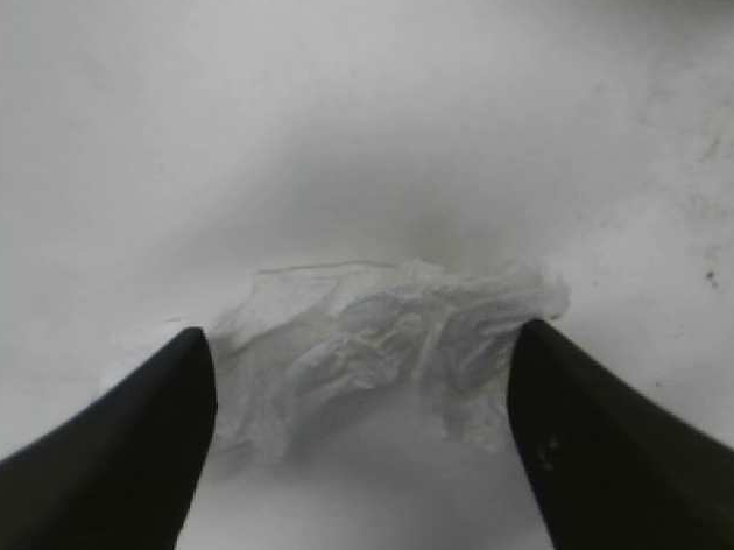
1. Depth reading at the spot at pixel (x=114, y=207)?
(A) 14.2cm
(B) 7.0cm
(A)
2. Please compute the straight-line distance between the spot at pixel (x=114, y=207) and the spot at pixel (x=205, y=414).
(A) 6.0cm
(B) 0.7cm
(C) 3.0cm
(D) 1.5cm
(A)
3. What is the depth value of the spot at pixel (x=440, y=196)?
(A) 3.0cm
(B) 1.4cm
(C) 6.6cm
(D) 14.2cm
(D)
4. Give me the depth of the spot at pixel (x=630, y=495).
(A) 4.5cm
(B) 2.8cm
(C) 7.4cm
(C)
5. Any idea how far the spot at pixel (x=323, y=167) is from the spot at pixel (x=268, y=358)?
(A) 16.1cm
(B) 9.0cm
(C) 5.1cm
(C)
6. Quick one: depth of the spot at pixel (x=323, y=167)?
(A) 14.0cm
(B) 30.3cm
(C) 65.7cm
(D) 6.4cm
(A)
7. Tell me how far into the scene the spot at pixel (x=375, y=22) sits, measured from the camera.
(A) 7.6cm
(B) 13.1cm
(B)
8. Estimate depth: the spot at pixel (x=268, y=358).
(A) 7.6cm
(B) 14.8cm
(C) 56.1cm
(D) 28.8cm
(B)
